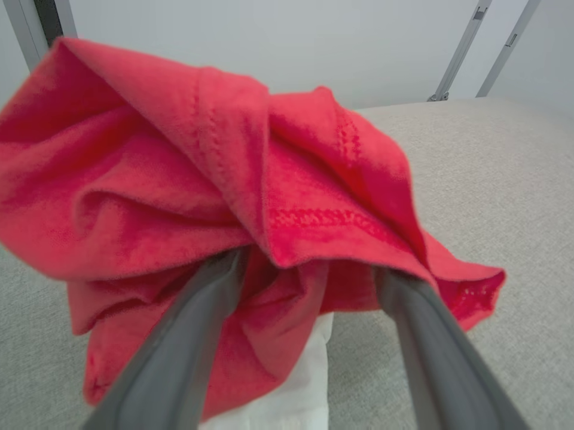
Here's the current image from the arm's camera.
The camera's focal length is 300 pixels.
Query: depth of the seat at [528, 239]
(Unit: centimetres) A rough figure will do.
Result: It's 25 cm away.
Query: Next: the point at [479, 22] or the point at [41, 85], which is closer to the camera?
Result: Going with the point at [41, 85].
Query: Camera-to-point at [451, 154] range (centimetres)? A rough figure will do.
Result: It's about 34 cm away.
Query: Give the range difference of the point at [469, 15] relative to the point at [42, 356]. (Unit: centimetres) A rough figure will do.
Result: That's about 67 cm.
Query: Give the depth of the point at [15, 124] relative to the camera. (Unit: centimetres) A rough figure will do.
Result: About 8 cm from the camera.
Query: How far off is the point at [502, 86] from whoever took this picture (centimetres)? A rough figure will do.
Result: That's 86 cm.
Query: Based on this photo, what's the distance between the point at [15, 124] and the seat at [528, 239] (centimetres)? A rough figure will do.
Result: Approximately 35 cm.
